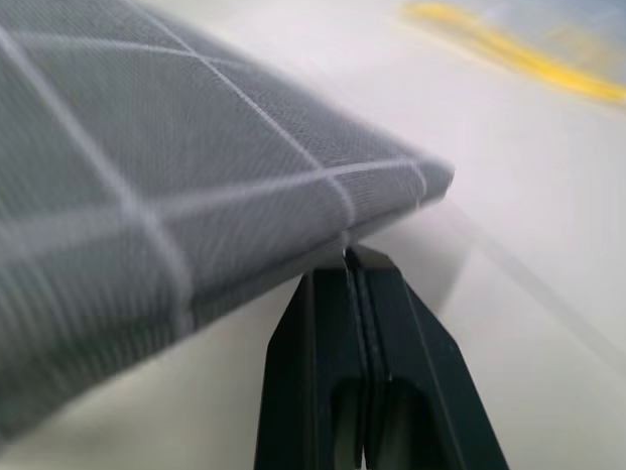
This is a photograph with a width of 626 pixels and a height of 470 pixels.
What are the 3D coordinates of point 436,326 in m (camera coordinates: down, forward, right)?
(0.015, 0.067, 0.021)

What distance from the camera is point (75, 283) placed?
0.084 m

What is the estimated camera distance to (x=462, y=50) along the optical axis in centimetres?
29.4

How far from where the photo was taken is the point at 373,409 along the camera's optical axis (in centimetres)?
6.1

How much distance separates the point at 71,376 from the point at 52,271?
0.074 ft

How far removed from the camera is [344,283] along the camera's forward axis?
0.071 meters

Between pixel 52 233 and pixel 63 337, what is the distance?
2.7 centimetres

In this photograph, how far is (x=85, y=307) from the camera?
3.18 inches

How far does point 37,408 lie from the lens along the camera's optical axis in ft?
0.252

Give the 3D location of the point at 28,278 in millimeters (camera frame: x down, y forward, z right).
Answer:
(9, 81, -60)

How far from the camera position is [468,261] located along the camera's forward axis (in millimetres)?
161

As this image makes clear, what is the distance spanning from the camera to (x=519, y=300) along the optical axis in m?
0.158

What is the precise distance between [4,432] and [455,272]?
0.142 meters

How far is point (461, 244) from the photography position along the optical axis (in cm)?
16.4

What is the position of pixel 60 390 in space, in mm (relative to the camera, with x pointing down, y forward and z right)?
(31, 78, -51)
